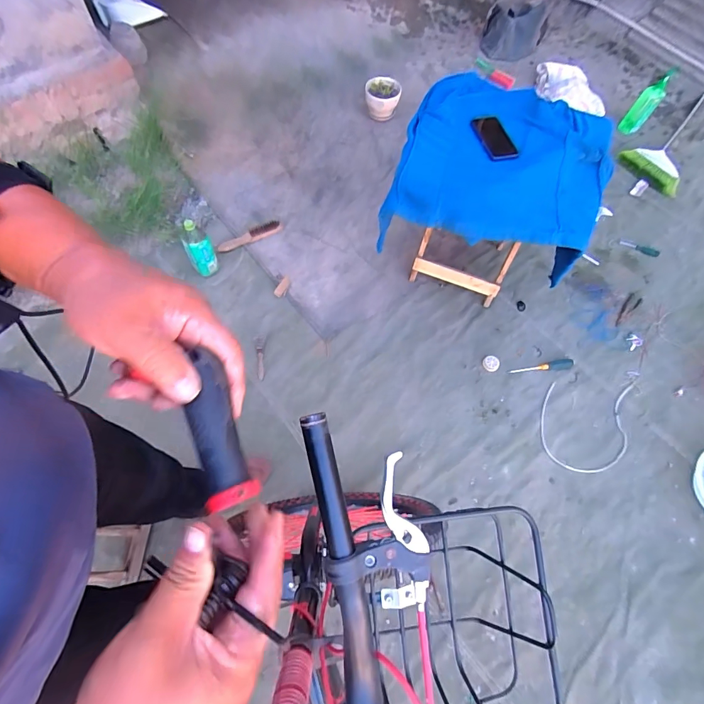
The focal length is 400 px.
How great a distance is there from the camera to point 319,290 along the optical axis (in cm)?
143.3

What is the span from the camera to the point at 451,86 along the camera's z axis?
1.097 metres

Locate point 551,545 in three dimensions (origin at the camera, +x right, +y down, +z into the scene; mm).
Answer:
(535, 520, 1072)

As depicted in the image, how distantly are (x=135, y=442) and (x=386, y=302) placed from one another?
0.919 m

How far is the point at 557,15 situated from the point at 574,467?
6.704 ft

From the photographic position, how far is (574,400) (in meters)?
1.241

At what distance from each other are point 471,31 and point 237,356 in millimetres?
2331

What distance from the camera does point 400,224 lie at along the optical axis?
145.5 cm

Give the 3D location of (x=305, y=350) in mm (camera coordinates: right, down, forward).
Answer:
(-160, -5, 1362)

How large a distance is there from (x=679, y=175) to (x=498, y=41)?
970 mm

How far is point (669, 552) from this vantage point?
3.461 feet

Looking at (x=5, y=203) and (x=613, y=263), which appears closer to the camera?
(x=5, y=203)

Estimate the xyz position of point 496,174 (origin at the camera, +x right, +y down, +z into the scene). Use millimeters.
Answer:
(363, -445, 1001)

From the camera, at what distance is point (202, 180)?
1702 mm

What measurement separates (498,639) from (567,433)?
1.941ft

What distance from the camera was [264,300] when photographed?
4.722ft

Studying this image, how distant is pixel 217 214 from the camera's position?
1.638 metres

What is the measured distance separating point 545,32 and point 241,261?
1.688m

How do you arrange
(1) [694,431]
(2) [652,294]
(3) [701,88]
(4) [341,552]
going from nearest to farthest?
1. (4) [341,552]
2. (1) [694,431]
3. (2) [652,294]
4. (3) [701,88]

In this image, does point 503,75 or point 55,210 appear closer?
point 55,210

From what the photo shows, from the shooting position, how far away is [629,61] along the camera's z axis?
1.730 metres

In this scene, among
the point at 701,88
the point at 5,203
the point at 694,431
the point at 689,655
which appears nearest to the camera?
the point at 5,203

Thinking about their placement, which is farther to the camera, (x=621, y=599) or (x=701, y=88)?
(x=701, y=88)
